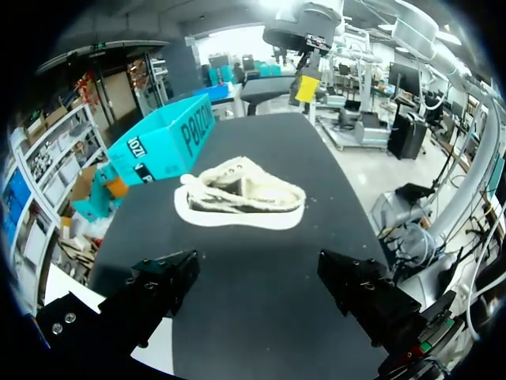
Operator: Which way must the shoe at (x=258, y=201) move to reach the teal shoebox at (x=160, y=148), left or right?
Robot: left
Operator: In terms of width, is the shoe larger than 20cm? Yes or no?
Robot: no
